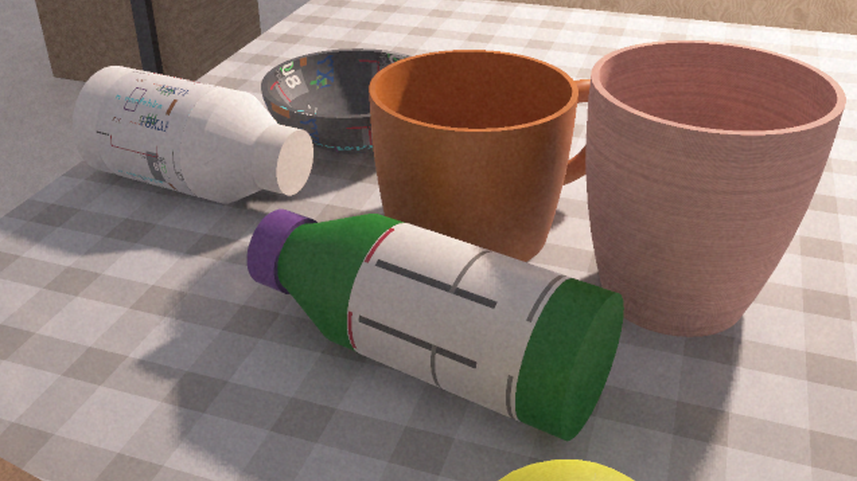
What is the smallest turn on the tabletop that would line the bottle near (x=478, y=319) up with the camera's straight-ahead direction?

59 degrees.

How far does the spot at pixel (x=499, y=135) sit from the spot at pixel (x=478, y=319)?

82 mm.

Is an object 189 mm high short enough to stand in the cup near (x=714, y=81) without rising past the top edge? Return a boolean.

False

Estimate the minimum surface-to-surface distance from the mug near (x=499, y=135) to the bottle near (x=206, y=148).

35 mm.

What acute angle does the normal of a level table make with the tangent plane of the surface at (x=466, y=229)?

7 degrees.

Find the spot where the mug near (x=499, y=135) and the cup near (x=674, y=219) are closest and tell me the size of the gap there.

10 mm.

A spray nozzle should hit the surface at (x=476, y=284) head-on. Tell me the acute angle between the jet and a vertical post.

21 degrees.

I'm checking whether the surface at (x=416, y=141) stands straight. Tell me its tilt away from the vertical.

1 degree.

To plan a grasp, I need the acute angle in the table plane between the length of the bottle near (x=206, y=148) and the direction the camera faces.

65 degrees.

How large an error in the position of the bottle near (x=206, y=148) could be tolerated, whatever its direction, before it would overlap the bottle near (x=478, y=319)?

42 mm.

